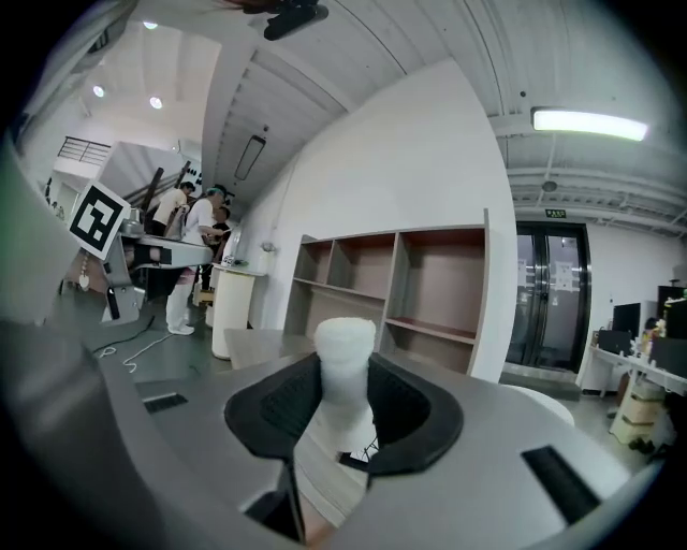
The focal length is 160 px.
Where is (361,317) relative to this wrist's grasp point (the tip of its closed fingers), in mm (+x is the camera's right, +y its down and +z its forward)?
(72, 138, 573)

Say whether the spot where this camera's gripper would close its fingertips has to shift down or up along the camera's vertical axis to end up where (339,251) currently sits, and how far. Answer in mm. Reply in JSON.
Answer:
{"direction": "up", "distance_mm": 149}

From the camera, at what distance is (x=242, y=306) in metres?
1.154

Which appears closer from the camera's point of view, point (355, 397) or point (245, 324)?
point (355, 397)

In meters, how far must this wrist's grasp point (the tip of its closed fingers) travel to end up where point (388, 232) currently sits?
0.476

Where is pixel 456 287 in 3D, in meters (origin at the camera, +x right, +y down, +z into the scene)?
(0.346, 0.045, 0.450)

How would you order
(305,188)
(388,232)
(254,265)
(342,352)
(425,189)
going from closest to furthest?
1. (342,352)
2. (388,232)
3. (425,189)
4. (305,188)
5. (254,265)

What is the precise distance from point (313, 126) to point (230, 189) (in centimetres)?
281.9

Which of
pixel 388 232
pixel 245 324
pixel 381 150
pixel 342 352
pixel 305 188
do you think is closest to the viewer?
pixel 342 352

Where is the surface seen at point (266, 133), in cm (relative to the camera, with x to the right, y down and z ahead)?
(-107.5, -188.9, 166.0)

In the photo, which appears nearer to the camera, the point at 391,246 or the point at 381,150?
the point at 391,246

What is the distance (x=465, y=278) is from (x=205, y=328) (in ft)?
7.430

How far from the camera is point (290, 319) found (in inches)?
35.71

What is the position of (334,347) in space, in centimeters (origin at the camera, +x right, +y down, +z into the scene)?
(-0.7, 4.7, 9.7)

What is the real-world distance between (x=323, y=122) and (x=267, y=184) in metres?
1.853

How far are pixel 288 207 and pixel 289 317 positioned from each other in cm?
119.7

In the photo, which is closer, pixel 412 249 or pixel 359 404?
pixel 359 404

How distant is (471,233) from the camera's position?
36.7 cm

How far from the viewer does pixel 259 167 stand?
234.5cm

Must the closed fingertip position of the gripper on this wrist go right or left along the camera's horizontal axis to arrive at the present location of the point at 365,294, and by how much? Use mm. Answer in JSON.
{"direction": "right", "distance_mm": 72}

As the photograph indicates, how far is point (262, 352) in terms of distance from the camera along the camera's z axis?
0.600 metres

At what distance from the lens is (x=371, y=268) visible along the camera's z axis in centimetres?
70.2

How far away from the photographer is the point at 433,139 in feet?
1.903

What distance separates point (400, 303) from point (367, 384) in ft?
1.516

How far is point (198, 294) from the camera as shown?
1.415 metres

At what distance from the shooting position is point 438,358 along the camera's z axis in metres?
0.436

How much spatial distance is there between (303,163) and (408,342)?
6.570ft
